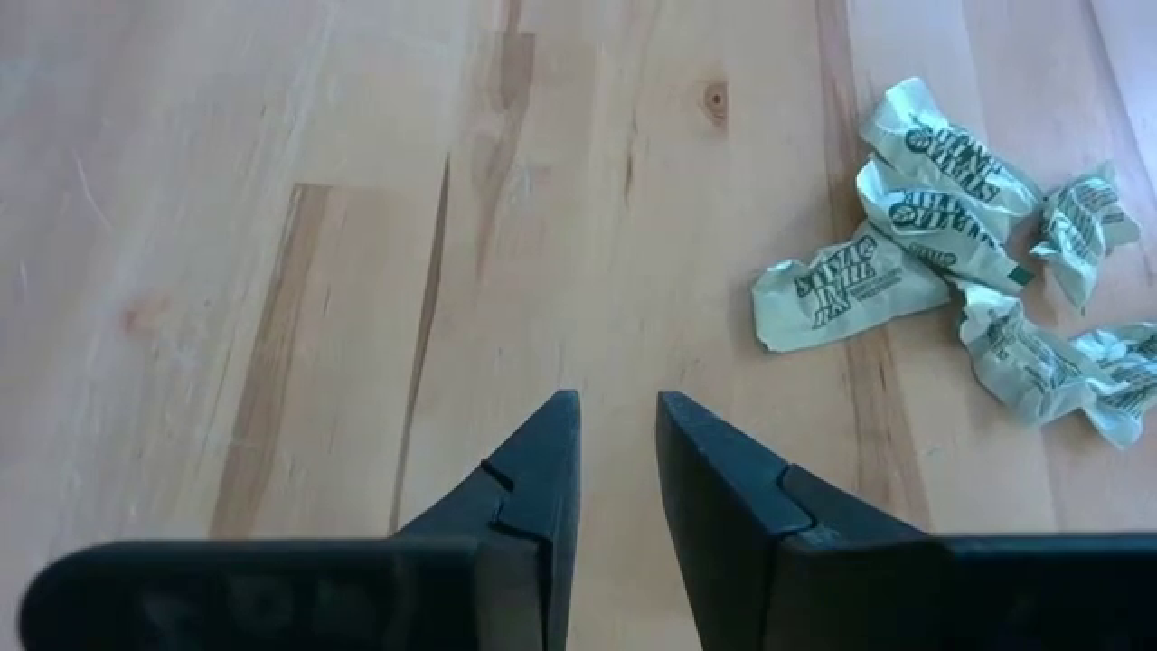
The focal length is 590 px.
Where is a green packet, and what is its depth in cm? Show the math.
Location: (922, 216)
Edge pixels: (859, 173), (1024, 283)
Size in pixels = sqrt((1024 - 859)^2 + (283 - 173)^2) = 198 px
True size ≈ 5.5 cm
Depth = focal length * true size / size in pixels = 590 * 5.5 / 198 = 16.4 cm
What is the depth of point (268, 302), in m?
0.16
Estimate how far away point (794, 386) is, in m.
0.16
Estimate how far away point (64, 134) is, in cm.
17.5
